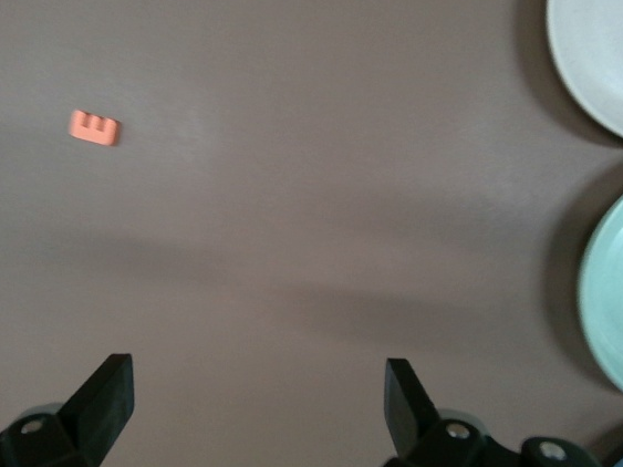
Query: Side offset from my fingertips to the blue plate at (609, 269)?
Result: right: 10.0 in
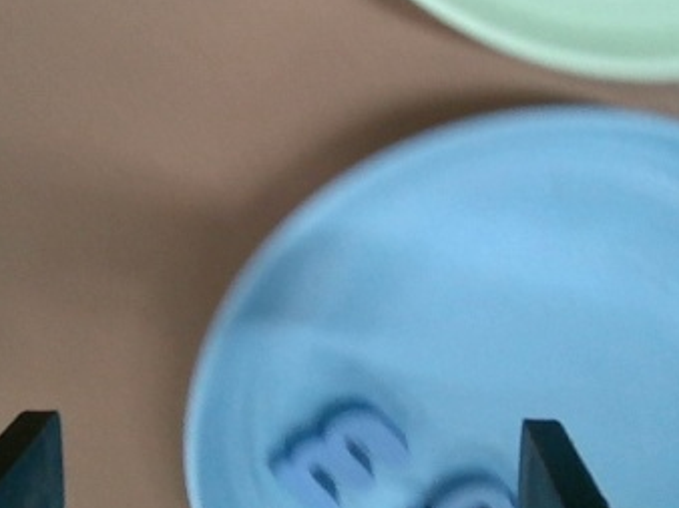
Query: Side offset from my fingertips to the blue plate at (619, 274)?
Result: right: 3.5 in
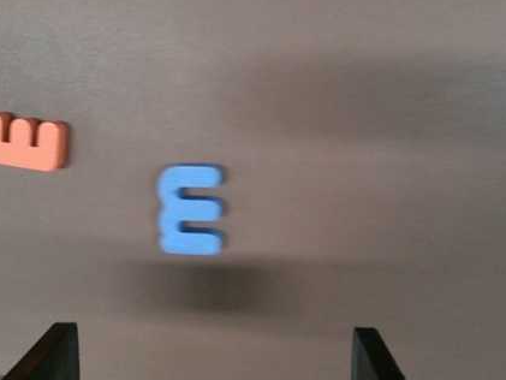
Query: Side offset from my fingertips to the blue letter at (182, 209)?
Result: left: 0.6 in
